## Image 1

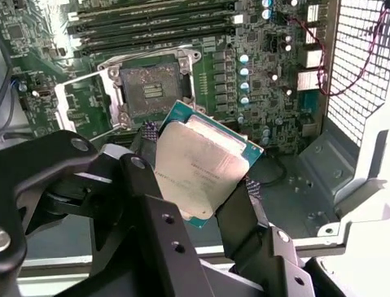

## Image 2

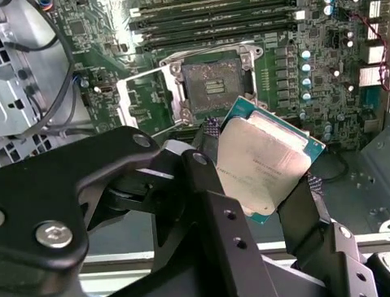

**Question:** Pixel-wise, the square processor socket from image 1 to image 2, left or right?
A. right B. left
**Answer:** A.

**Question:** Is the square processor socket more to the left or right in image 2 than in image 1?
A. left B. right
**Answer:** B.

